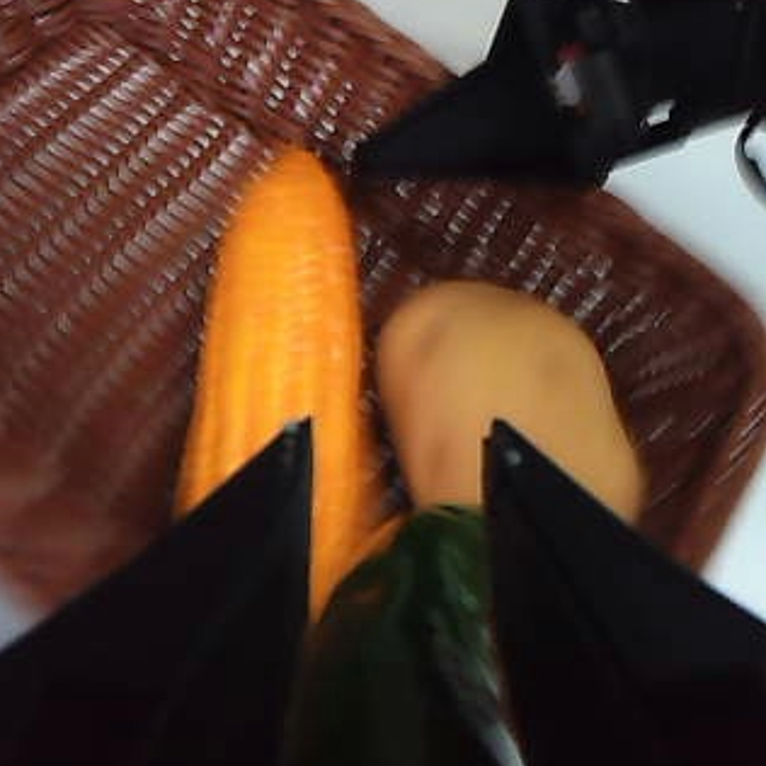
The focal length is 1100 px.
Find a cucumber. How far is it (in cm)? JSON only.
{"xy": [418, 672], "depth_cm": 10.7}
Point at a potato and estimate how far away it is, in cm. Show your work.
Position in the image: (507, 393)
Endpoints: (379, 392), (613, 405)
Size in the image = √((613 − 379)² + (405 − 392)²) = 234 px
Actual size ≈ 7.4 cm
Depth = focal length × actual size / size in the image = 1100 × 7.4 / 234 = 34.8 cm
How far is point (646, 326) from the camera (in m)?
0.398
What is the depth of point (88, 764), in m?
0.062
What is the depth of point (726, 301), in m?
0.374
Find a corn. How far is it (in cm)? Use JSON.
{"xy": [277, 345], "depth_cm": 33.4}
